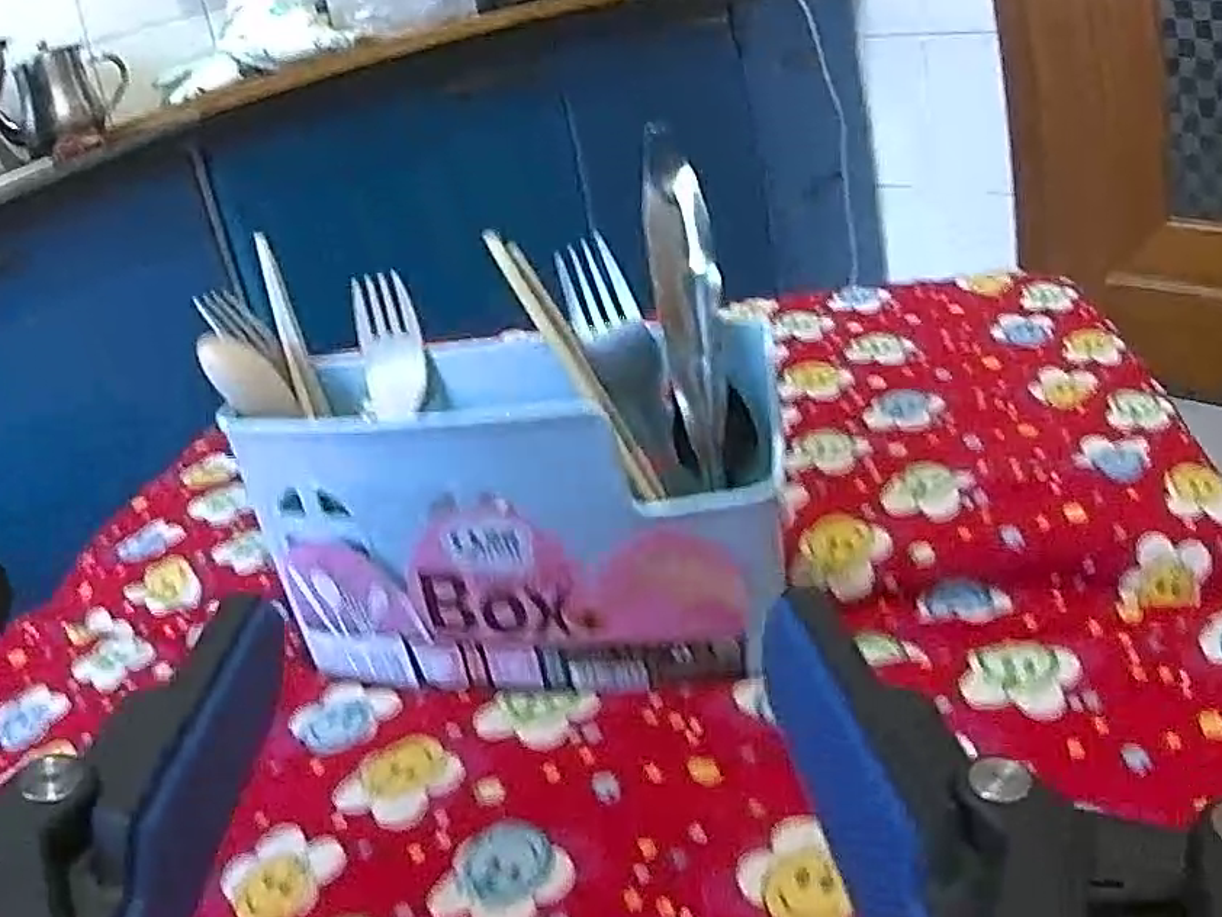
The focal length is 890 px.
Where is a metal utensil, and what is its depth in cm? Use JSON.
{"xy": [391, 340], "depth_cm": 33.7}
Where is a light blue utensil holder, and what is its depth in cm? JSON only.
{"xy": [463, 543], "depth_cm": 28.5}
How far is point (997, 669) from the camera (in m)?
0.244
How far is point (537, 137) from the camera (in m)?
1.057
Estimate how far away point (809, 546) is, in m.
0.333
